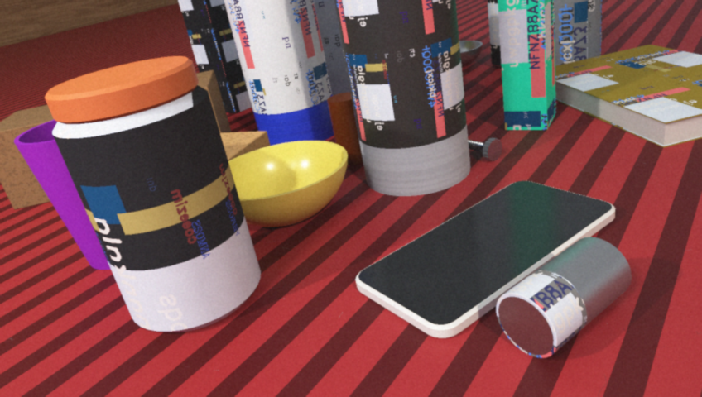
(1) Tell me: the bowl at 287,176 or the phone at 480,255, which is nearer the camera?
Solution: The phone
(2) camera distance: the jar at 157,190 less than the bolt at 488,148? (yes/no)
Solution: Yes
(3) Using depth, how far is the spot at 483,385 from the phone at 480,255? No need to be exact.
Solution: Approximately 9 cm
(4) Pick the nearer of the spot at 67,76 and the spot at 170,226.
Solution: The spot at 170,226
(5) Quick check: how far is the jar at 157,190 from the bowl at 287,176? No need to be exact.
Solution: Approximately 20 cm
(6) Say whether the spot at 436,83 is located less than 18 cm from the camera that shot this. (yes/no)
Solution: No
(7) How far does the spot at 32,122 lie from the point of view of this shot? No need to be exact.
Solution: Approximately 54 cm
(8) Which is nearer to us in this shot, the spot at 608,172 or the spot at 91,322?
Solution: The spot at 91,322
